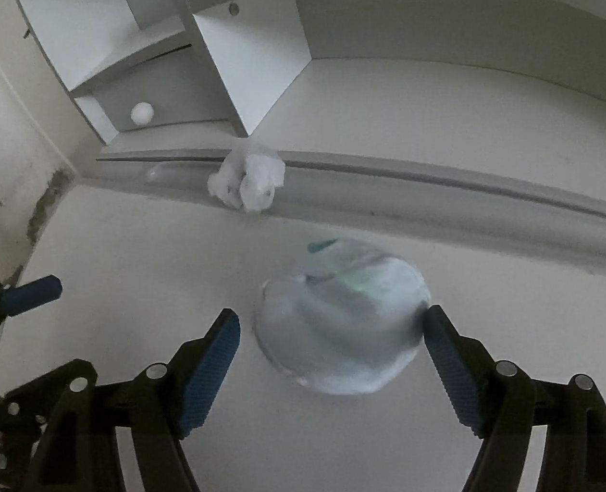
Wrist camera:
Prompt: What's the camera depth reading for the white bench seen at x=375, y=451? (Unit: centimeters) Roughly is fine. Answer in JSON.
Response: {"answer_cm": 11}

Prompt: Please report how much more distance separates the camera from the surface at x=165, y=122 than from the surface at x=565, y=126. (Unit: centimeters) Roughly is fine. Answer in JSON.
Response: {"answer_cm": 11}

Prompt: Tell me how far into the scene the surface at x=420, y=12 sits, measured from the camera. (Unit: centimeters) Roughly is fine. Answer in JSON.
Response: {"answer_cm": 19}

